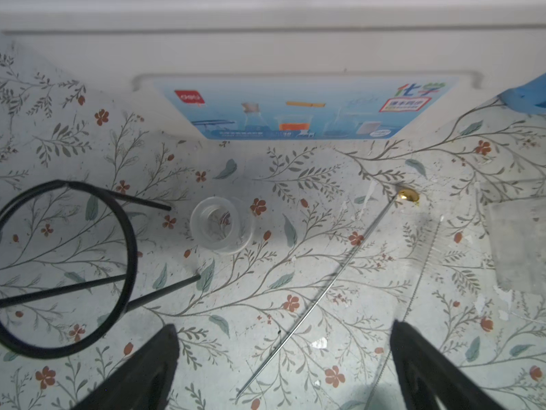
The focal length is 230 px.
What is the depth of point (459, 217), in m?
0.233
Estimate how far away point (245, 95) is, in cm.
14.7
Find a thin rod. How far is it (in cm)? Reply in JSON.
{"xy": [383, 212], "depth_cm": 23.5}
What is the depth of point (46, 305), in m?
0.230
